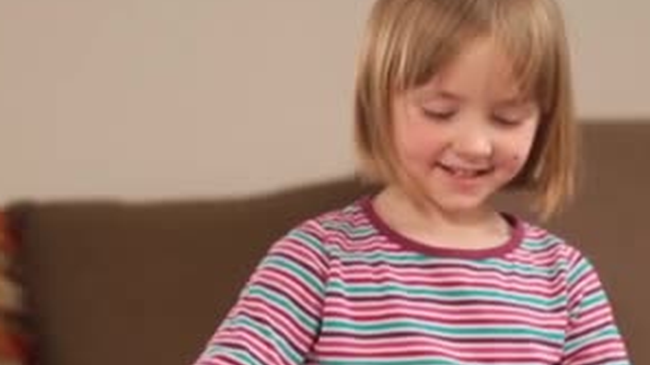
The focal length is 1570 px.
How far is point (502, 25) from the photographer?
1.12m

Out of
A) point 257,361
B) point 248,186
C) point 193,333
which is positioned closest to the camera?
point 257,361

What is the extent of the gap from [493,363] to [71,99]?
4.44ft

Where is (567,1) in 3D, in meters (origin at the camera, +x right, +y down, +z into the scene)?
(0.37, -0.28, 2.40)

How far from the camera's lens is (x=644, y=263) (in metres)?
2.08

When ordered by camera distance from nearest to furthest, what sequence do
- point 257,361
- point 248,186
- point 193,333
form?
point 257,361 → point 193,333 → point 248,186

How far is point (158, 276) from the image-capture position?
2.06 metres

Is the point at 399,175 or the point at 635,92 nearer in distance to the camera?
the point at 399,175

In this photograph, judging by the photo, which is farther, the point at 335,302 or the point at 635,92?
the point at 635,92

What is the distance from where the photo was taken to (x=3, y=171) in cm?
237

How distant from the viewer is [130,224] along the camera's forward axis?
2120 mm

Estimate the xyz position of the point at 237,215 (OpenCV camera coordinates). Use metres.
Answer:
(-0.12, 0.04, 2.12)

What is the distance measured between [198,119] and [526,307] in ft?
4.17

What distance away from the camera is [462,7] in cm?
112

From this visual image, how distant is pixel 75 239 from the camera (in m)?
2.11

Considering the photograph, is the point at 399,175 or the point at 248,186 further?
the point at 248,186

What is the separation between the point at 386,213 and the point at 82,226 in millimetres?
963

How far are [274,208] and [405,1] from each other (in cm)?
99

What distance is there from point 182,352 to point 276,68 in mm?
559

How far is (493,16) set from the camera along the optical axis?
1116 mm

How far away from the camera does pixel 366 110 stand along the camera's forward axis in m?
1.19

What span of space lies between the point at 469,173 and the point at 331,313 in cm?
15

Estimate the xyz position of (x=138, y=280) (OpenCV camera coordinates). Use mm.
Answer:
(-245, 130, 2064)
